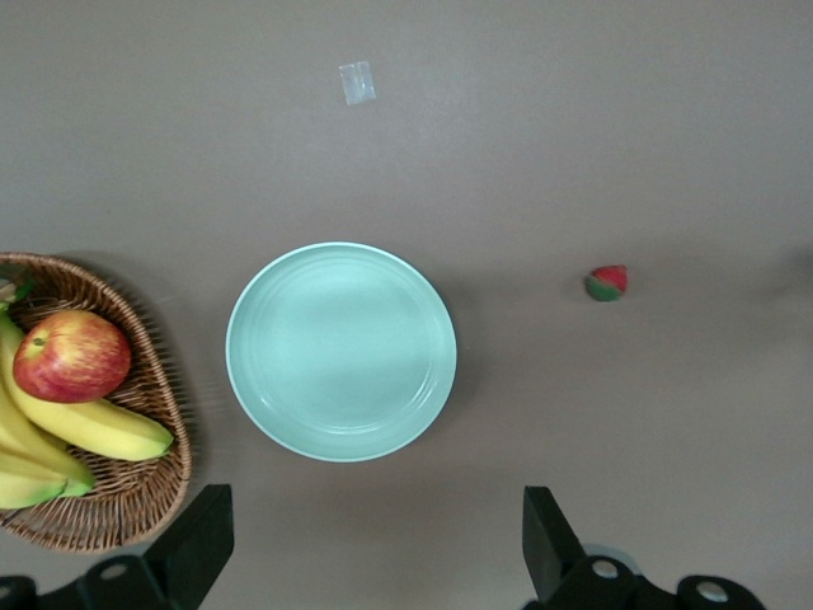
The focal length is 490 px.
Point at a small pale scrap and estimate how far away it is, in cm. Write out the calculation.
Location: (357, 83)
Opposite edges: (352, 64), (362, 102)
Size in pixels = sqrt((362 - 352)^2 + (102 - 64)^2) = 39 px
Physical size ≈ 3.0 cm
Depth = focal length * physical size / size in pixels = 490 * 3.0 / 39 = 37.7 cm
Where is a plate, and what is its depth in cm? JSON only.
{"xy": [342, 353], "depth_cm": 44.4}
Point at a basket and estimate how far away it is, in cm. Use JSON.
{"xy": [128, 510], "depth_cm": 46.3}
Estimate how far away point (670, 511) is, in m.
0.493
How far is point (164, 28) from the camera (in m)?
0.385
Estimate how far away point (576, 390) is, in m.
0.461
